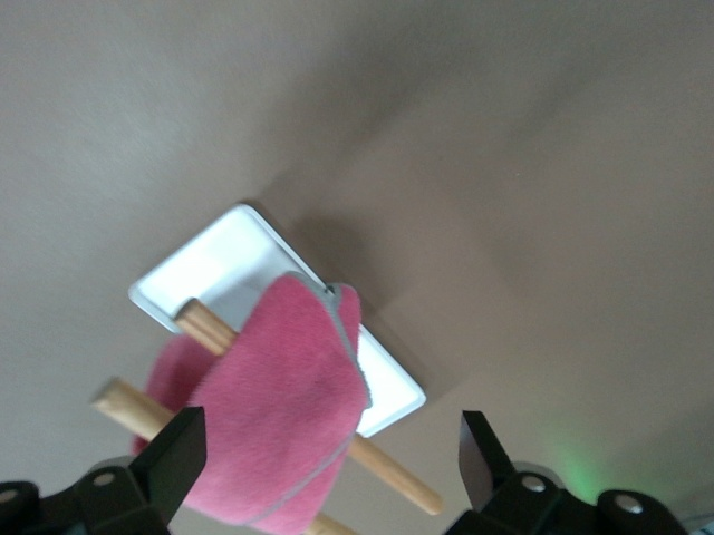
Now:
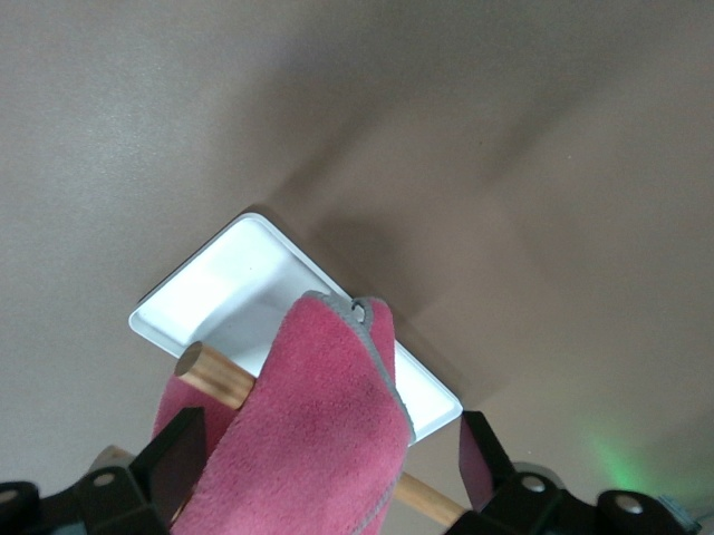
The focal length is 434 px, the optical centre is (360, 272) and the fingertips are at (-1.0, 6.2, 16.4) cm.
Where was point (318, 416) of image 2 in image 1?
[287, 368]
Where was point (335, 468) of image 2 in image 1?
[298, 414]
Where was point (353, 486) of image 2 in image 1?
[313, 432]
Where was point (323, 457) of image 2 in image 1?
[289, 403]
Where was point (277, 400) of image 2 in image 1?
[253, 350]
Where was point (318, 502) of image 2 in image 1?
[282, 441]
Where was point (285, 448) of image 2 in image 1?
[257, 390]
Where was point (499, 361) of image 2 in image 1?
[460, 356]
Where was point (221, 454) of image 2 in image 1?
[204, 388]
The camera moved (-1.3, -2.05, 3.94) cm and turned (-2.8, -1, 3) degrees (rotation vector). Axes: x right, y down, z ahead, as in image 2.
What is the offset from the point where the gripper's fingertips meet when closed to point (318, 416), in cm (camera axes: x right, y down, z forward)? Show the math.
Same point in image 1: (287, 368)
Lens distortion: small
Without the rotation = (287, 368) rotated by (2.8, 1, -3) degrees = (300, 349)
Parallax in y = 349 - 416 = -67 px
Pixels from centre = 349 - 272 = 77 px
Depth = (focal length * move down - pixels from centre * move ahead) / parallax = (434 * (-2.05) - 77 * 3.94) / (-67) = (-889.7 - 303.38) / (-67) = -1193.08 / (-67) = 17.8 cm
Right of the camera = (x - centre x) * depth / focal length = (318 - 360) * 17.8 / 434 = -1.7 cm
Down from the camera = (y - centre y) * depth / focal length = (416 - 272) * 17.8 / 434 = 5.9 cm
From the fingertips = (right, down, depth) - fingertips = (-1.7, 5.9, 17.8) - (-1.0, 6.2, 16.4) = (-0.7, -0.3, 1.4) cm
Between the fingers? maybe
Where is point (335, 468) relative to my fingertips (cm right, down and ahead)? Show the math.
Same point in image 1: (298, 414)
Lens distortion: small
Without the rotation = (298, 414) rotated by (2.8, 1, -3) degrees = (313, 393)
Parallax in y = 393 - 468 = -75 px
Pixels from centre = 393 - 272 = 121 px
Depth = (focal length * move down - pixels from centre * move ahead) / parallax = (434 * (-2.05) - 121 * 3.94) / (-75) = (-889.7 - 476.74) / (-75) = -1366.44 / (-75) = 18.2 cm
Right of the camera = (x - centre x) * depth / focal length = (335 - 360) * 18.2 / 434 = -1.0 cm
Down from the camera = (y - centre y) * depth / focal length = (468 - 272) * 18.2 / 434 = 8.2 cm
From the fingertips = (right, down, depth) - fingertips = (-1.0, 8.2, 18.2) - (-1.0, 6.2, 16.4) = (0.0, 2.0, 1.8) cm
Between the fingers? no
